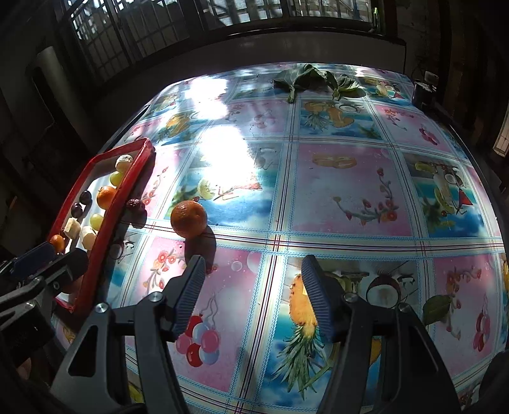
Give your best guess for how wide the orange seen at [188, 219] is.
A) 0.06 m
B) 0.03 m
B
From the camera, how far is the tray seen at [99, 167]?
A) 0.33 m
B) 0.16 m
A
